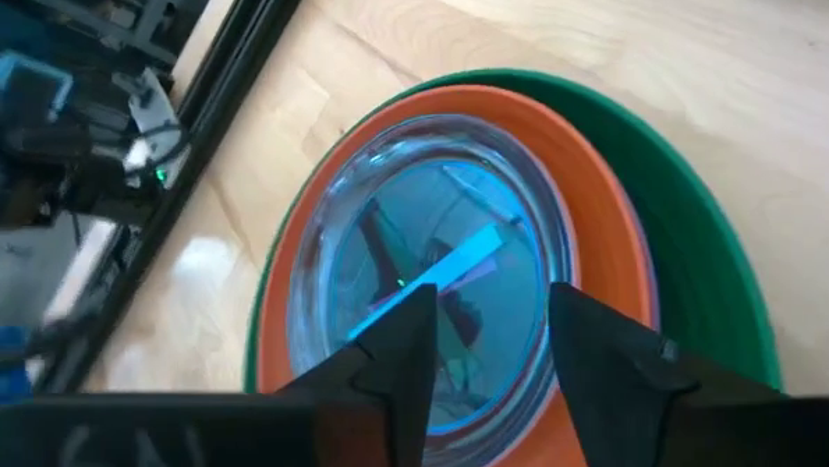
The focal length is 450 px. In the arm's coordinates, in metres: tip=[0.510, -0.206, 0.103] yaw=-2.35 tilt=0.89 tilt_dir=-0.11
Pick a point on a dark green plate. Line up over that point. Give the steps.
Dark green plate: at (714, 311)
Going straight down, the gripper lands at: (617, 323)
Error right in the picture ≈ 0.041 m
Error up in the picture ≈ -0.002 m
Picture right, in the arm's axes = (cos(yaw), sin(yaw)) = (cos(-2.35), sin(-2.35)) = (-0.703, -0.711)
Picture up, in the arm's axes = (-sin(yaw), cos(yaw)) = (0.711, -0.703)
Move = error right × picture right + error up × picture up = 0.041 × (-0.703, -0.711) + (-0.002) × (0.711, -0.703) = (-0.030, -0.028) m
Target = tip + move = (0.510, -0.206) + (-0.030, -0.028) = (0.480, -0.234) m
Distance to move = √((-0.030)² + (-0.028)²) = 0.041 m
Already lined up (within 0.02 m)? 0.041 ≥ 0.02, so no
